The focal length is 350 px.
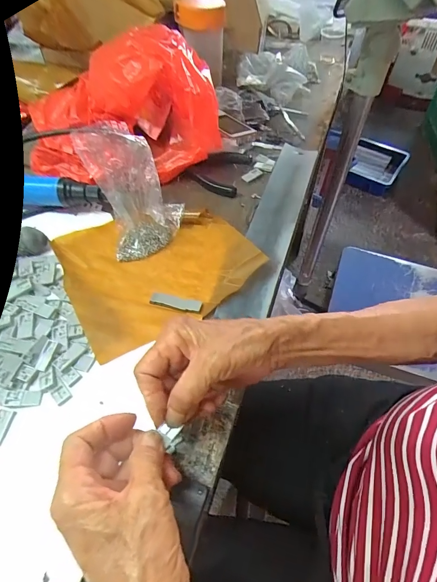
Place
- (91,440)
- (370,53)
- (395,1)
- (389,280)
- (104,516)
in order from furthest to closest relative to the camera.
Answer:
1. (389,280)
2. (370,53)
3. (395,1)
4. (91,440)
5. (104,516)

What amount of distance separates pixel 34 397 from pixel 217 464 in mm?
165

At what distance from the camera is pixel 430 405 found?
0.251 metres

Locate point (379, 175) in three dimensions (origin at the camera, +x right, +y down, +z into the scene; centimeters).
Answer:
(78.5, -56.0, 170.9)

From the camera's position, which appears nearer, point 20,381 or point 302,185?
point 20,381

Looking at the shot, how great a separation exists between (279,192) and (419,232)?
1295mm

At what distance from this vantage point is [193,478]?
0.862ft

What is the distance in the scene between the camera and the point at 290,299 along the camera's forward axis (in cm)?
115.7

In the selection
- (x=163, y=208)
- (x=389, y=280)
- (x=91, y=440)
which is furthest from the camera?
(x=389, y=280)

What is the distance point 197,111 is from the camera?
473 millimetres

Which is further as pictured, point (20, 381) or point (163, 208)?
point (163, 208)

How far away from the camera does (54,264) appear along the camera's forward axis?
1.286ft

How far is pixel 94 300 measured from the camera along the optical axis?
358mm

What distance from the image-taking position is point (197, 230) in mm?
432

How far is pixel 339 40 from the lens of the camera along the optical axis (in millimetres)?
835

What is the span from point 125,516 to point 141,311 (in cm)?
20.6

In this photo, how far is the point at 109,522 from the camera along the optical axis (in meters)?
0.173

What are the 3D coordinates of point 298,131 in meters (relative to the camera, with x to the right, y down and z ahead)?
(0.134, -0.265, 0.592)

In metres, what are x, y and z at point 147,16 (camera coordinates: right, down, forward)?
(-0.131, -0.511, 0.682)

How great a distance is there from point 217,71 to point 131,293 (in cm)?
51.3

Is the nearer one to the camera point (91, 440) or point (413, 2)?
point (91, 440)

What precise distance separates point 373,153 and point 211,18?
149.8 centimetres

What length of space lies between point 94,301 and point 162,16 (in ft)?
2.037
